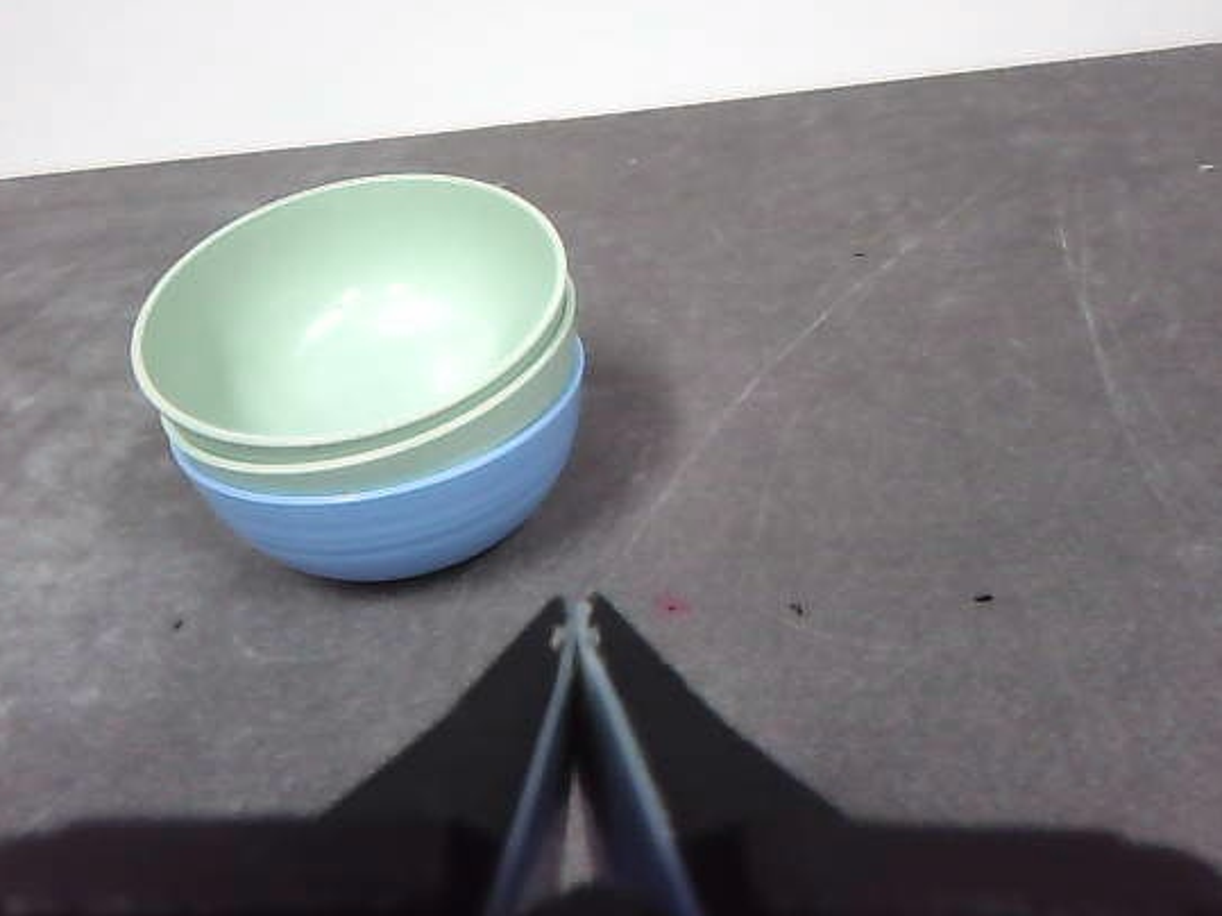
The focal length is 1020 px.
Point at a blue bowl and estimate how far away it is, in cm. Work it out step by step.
Position in the image: (427, 524)
Edges: (229, 527), (569, 445)
Size in pixels = sqrt((569 - 229)**2 + (527 - 445)**2) = 350 px
Actual size ~ 10.5 cm
Depth = focal length * actual size / size in pixels = 1020 * 10.5 / 350 = 30.6 cm
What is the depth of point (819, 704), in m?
0.272
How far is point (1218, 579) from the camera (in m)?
0.291
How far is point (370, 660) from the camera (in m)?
0.307
